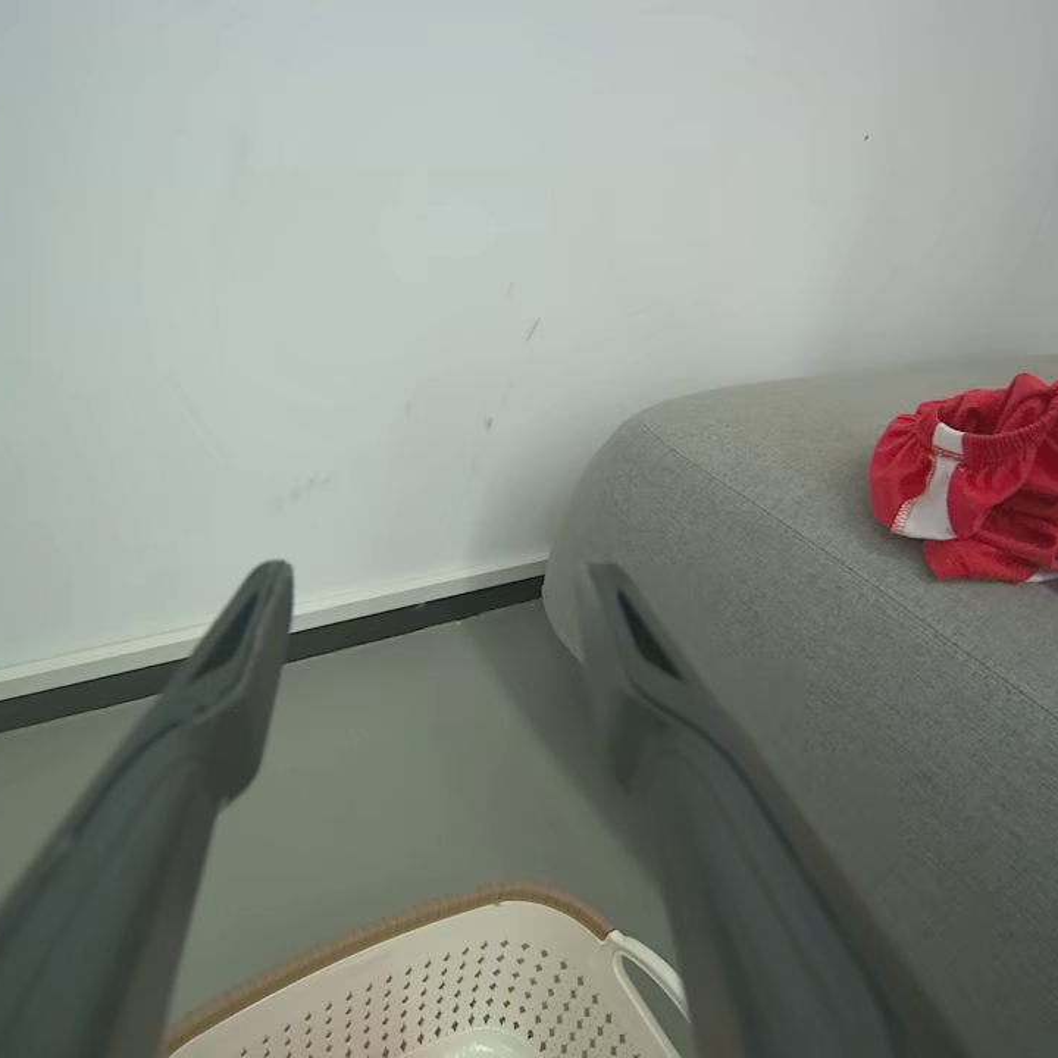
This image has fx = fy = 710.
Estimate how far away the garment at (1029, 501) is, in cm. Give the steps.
Actual size ≈ 11.2 cm
Edges: (1011, 580), (1057, 383)
Size in the image = √((1057 − 1011)² + (580 − 383)²) = 202 px
Depth = focal length × actual size ÷ size in the image = 710 × 11.2 ÷ 202 = 39.4 cm
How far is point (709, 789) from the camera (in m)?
0.083
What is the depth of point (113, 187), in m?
0.439
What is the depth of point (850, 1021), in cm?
6.0
